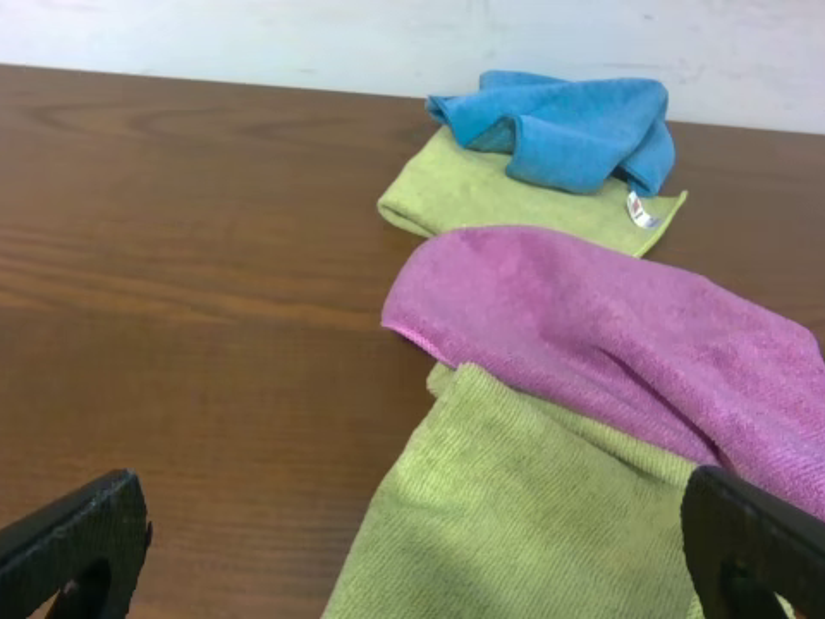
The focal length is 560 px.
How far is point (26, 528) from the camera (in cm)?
7.1
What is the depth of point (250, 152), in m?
0.475
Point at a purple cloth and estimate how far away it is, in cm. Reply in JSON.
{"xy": [604, 329], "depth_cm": 26.6}
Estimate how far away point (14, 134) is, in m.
0.465
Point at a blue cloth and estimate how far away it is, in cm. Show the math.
Pixel: (580, 129)
Opposite edges: (451, 127), (671, 139)
Size in pixels = √((671 − 451)² + (139 − 127)²) = 220 px
True size ≈ 19.1 cm
Depth = focal length × true size / size in pixels = 560 × 19.1 / 220 = 48.6 cm
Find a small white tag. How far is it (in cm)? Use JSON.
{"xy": [635, 207], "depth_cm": 43.7}
